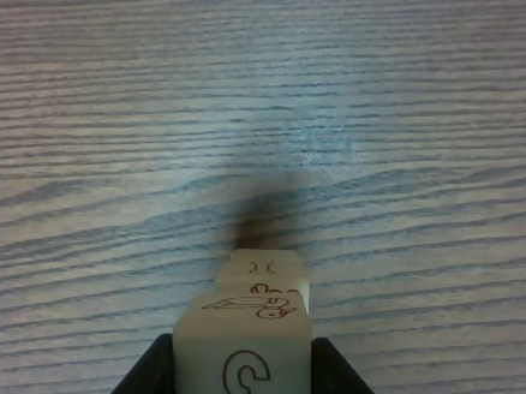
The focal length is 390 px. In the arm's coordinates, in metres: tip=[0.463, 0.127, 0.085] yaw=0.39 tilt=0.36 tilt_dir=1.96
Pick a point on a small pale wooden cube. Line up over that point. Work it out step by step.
Small pale wooden cube: pixel (241, 334)
Going straight down, the gripper lands at: (255, 357)
Error right in the image ≈ -0.002 m
Error up in the image ≈ 0.012 m
Image right, in the arm's axes = (cos(yaw), sin(yaw)) = (cos(0.39), sin(0.39)) = (0.925, 0.380)
Image up, in the arm's axes = (-sin(yaw), cos(yaw)) = (-0.380, 0.925)
Move = error right × image right + error up × image up = -0.002 × (0.925, 0.380) + 0.012 × (-0.380, 0.925) = (-0.006, 0.010) m
New position = tip + move = (0.463, 0.127) + (-0.006, 0.010) = (0.457, 0.137) m
Length of the move = √((-0.006)² + 0.010²) = 0.012 m
Already lined up (within 0.02 m)? 0.012 < 0.02, so yes
